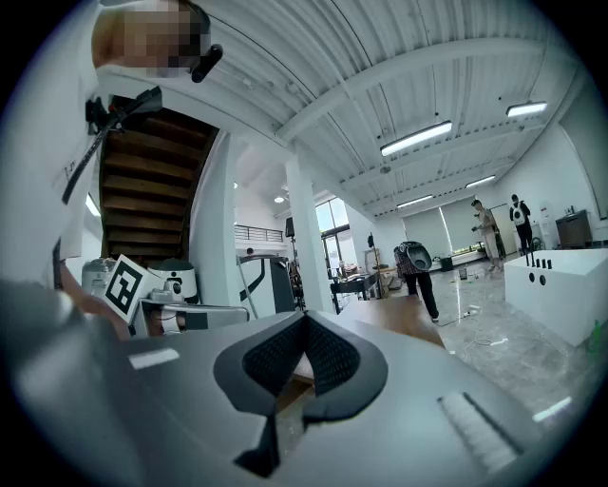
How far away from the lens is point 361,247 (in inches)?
245.48

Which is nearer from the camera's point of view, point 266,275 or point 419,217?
point 266,275

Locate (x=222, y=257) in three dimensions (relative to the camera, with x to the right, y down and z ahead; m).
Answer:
(-0.647, 0.124, 1.016)

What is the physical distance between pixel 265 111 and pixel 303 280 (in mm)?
2062

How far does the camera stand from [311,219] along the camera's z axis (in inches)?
64.82

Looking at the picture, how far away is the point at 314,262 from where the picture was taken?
4.933 ft

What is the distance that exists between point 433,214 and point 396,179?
9.312 feet

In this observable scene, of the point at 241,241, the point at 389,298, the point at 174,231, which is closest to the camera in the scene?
the point at 389,298

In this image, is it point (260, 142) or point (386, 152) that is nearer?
point (260, 142)

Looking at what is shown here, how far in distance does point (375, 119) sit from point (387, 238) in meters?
4.93

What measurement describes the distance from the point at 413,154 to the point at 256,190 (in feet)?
22.50

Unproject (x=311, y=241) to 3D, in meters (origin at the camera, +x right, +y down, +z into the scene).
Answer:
(0.054, -0.003, 1.550)

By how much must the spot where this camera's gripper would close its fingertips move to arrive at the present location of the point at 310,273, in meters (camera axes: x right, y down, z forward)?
(0.051, 0.297, 1.429)

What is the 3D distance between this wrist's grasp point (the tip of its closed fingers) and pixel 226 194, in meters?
1.30

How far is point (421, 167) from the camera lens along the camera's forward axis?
8.606ft

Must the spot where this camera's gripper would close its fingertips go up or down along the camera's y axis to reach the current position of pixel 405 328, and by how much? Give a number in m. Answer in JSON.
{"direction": "down", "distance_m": 0.377}

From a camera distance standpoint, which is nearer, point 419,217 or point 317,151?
point 317,151

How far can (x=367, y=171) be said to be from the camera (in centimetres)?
271.0

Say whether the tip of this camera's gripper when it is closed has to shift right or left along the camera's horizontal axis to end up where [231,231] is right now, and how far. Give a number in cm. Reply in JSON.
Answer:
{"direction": "left", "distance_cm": 60.4}

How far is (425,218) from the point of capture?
4.52 m

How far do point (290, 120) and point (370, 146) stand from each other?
4.789 feet

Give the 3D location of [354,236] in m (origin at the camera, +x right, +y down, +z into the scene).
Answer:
(2.263, -0.232, 6.457)

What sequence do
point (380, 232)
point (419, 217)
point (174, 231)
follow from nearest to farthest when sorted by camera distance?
point (174, 231) < point (419, 217) < point (380, 232)

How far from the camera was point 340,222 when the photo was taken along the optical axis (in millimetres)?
7111

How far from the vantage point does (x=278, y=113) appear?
138.9 centimetres

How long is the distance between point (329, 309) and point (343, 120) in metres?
2.41

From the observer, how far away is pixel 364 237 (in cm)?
616.4
